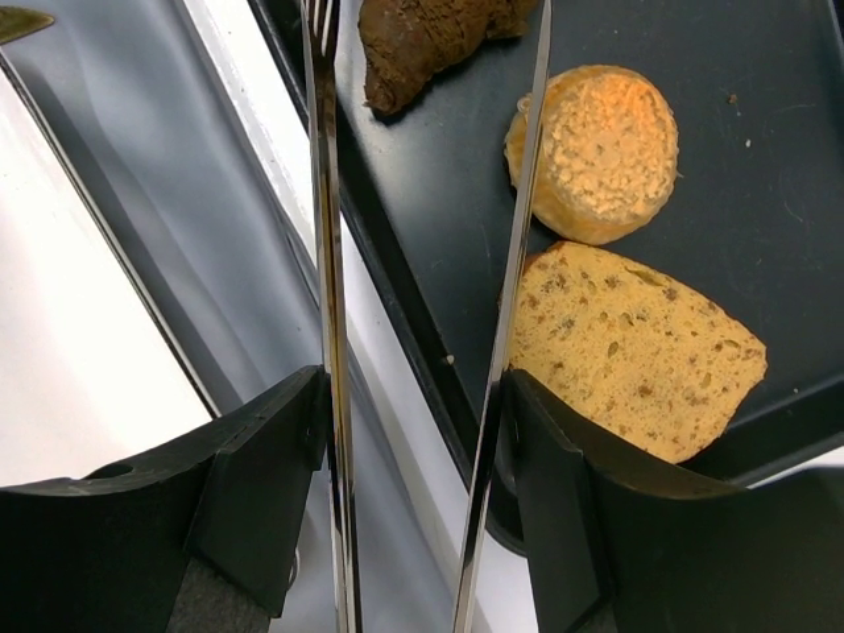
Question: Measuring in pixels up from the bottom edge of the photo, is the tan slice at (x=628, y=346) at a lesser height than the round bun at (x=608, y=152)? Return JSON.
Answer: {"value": "yes"}

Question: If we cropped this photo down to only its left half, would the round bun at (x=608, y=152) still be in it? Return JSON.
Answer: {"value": "no"}

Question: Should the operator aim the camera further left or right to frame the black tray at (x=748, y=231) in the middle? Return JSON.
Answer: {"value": "right"}

